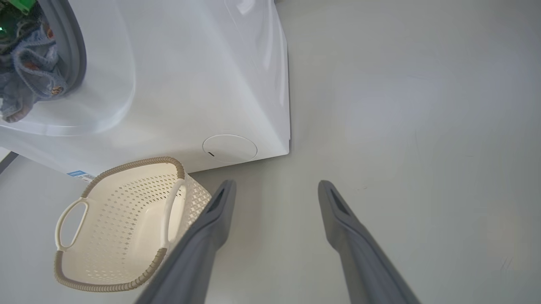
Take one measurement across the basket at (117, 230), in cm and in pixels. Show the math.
Physical size ≈ 26.0 cm
Endpoints: (73, 288), (174, 158)
Apparent size = √((174 - 73)² + (288 - 158)²) = 165 px
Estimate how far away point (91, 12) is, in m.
0.204
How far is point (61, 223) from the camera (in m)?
0.377
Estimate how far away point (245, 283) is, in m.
0.345
